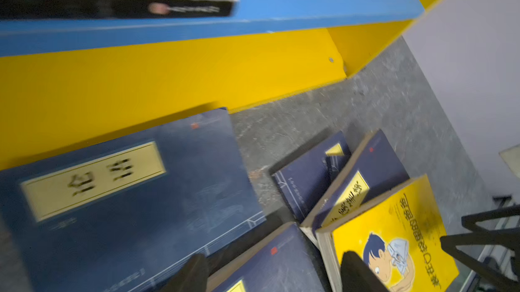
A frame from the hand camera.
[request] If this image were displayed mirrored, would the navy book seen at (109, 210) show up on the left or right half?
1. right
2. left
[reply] 1
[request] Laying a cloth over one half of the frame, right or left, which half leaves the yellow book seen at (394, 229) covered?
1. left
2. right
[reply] 2
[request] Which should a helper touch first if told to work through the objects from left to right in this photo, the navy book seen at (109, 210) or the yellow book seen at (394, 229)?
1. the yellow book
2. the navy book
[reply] 2
